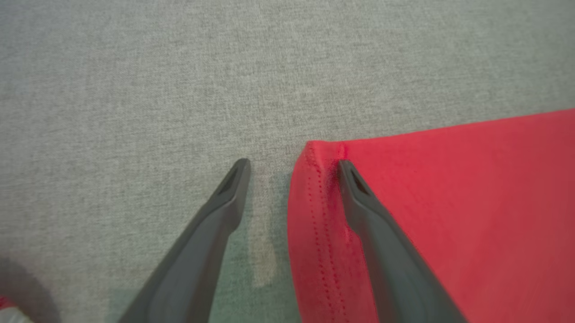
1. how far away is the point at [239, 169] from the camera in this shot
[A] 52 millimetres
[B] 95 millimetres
[B]
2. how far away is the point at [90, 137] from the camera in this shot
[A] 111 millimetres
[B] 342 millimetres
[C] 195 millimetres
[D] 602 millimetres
[A]
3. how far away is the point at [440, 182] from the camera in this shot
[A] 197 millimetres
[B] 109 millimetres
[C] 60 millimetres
[B]
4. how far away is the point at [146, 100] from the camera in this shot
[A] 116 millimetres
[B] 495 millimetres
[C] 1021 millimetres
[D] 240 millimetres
[A]
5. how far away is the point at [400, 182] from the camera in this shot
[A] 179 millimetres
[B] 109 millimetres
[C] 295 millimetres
[B]
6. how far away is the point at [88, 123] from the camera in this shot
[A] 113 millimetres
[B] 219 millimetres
[A]
